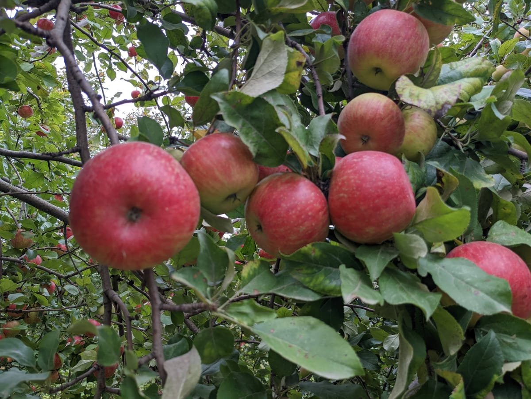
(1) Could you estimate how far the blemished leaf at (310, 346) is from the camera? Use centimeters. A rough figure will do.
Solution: 32
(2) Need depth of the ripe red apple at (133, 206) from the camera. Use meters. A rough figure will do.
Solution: 0.32
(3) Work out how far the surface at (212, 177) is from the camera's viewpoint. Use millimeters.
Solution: 370
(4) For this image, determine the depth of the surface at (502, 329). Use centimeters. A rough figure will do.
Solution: 37
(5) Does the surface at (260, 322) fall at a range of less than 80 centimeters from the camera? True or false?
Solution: true
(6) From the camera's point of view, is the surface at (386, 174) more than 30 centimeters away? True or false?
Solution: true
